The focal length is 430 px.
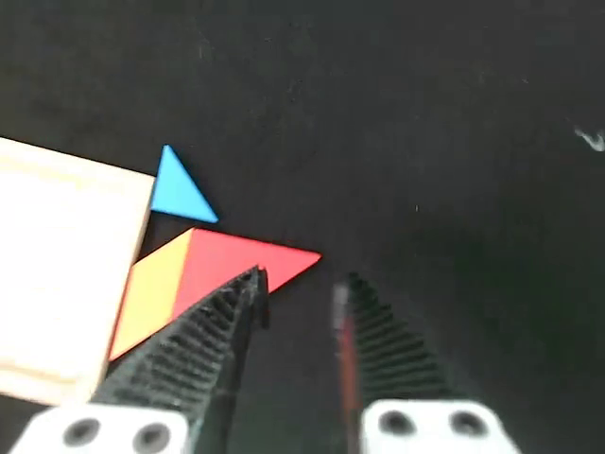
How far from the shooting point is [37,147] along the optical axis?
0.737ft

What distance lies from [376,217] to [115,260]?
0.461 ft

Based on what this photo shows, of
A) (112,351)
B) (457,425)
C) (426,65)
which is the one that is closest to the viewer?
(457,425)

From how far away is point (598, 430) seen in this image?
9.64 inches

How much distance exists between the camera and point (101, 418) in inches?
2.93

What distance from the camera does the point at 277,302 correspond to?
0.231 meters

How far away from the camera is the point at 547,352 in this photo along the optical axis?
9.64 inches

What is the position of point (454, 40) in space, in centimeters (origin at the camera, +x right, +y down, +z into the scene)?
(9.2, -10.6, 25.3)

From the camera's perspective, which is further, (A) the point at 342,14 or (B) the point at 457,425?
(A) the point at 342,14

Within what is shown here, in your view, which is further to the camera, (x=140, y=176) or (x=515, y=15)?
(x=515, y=15)

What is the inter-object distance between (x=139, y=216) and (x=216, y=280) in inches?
2.03

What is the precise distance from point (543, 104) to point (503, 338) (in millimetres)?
139

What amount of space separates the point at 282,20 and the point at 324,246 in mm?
130

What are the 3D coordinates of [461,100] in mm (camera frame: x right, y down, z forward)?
(96, -70, 250)

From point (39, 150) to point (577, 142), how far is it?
0.991 ft

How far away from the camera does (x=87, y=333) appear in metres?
0.218

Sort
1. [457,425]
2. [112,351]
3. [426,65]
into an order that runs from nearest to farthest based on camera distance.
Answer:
[457,425] → [112,351] → [426,65]

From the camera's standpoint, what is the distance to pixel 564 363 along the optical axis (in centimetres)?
24.5

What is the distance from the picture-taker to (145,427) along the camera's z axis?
0.073 m

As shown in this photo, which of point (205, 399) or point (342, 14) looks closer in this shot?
point (205, 399)

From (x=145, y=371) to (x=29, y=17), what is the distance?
235mm

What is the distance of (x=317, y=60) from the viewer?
24.3cm

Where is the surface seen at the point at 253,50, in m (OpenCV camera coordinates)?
(-0.024, -0.095, 0.240)
